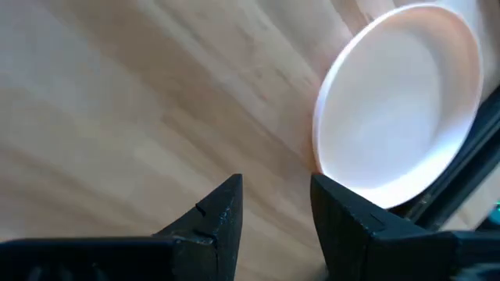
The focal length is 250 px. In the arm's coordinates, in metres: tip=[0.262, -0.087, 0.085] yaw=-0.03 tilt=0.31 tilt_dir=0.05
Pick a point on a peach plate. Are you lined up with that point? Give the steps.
Peach plate: pixel (406, 101)
Going straight down, the gripper lands at: (231, 125)
Gap right in the picture ~ 0.181 m
Gap up in the picture ~ 0.008 m
Picture right, in the arm's axes = (cos(yaw), sin(yaw)) = (cos(-0.03), sin(-0.03)) = (1.000, -0.030)
Picture up, in the arm's axes = (-sin(yaw), cos(yaw)) = (0.030, 1.000)
Move = gap right * picture right + gap up * picture up = 0.181 * (1.000, -0.030) + 0.008 * (0.030, 1.000) = (0.181, 0.003) m
Target = tip + move = (0.262, -0.087) + (0.181, 0.003) = (0.443, -0.084) m
Length of the move = sqrt(0.181**2 + 0.003**2) = 0.181 m
Lined up (within 0.02 m)? 0.181 >= 0.02, so no
